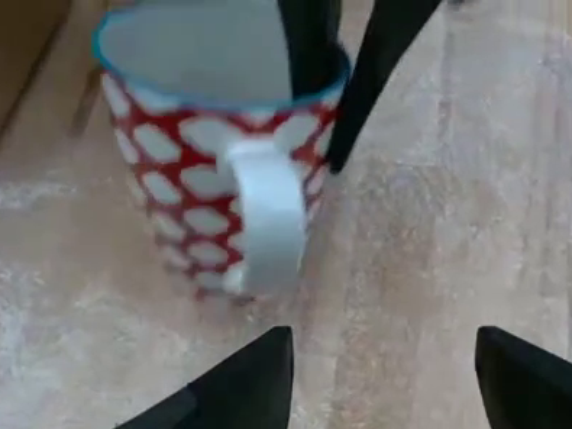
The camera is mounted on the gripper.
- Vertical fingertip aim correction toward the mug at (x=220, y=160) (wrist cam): Up.
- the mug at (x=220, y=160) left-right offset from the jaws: Left 1.9 inches.
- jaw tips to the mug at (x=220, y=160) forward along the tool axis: 1.7 inches.
